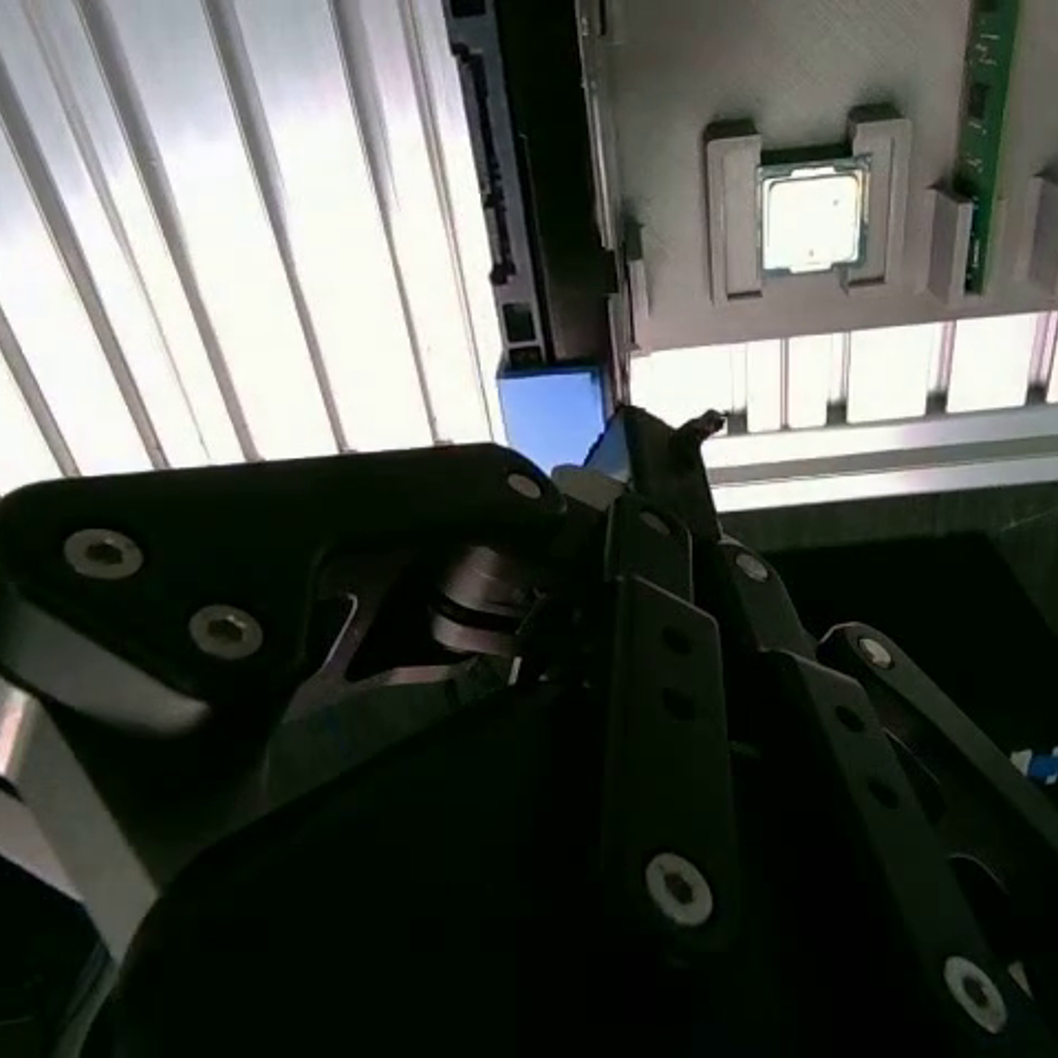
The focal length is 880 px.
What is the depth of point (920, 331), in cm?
33.0
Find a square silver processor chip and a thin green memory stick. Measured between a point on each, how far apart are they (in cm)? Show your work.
Square silver processor chip: pixel (814, 203), depth ~ 28.6 cm
Thin green memory stick: pixel (990, 54), depth ~ 25.8 cm
Difference across the image ~ 5.8 cm
Depth difference = 28.6 - 25.8 = 2.8 cm
Straight-line distance = sqrt(difference across the image**2 + depth difference**2) = sqrt(5.8**2 + 2.8**2) = 6.4 cm
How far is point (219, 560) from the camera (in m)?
0.079
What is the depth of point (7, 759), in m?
0.076
